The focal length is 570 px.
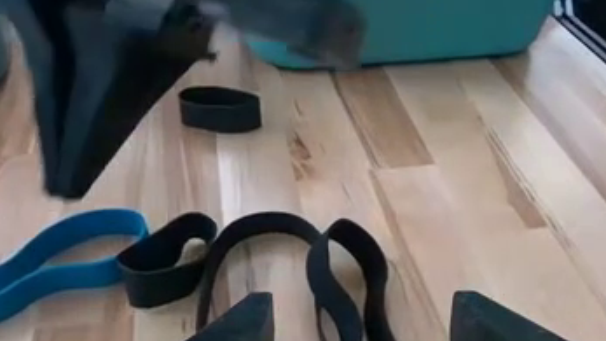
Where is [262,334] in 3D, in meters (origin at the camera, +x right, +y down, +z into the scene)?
(-0.006, 0.026, 0.086)

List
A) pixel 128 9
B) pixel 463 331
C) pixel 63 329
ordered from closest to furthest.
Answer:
pixel 463 331 → pixel 128 9 → pixel 63 329

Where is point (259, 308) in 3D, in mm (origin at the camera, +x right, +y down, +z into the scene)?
(-7, 24, 95)

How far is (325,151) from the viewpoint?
360 millimetres

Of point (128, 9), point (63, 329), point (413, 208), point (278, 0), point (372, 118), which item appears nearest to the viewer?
point (278, 0)

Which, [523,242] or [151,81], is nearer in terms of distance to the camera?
[151,81]

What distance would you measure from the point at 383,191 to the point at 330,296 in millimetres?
101

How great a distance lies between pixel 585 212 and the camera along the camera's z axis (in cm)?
31.6

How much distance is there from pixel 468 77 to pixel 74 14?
0.32 m

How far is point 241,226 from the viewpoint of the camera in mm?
292

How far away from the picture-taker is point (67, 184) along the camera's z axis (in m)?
0.21

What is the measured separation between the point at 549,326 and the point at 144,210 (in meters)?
0.22

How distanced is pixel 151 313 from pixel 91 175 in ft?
0.25

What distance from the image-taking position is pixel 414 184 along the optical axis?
0.34m

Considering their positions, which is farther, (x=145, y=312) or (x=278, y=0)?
(x=145, y=312)

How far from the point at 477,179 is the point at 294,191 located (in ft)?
0.36

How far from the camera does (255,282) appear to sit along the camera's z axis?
274 mm

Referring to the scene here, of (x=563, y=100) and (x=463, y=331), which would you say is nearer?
(x=463, y=331)

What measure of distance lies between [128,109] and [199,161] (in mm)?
141

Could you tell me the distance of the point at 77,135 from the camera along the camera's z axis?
0.682ft

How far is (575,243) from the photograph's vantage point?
29.6cm

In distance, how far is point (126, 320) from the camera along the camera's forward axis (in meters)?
0.26

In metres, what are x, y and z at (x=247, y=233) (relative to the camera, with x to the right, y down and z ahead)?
(-0.029, 0.033, 0.296)
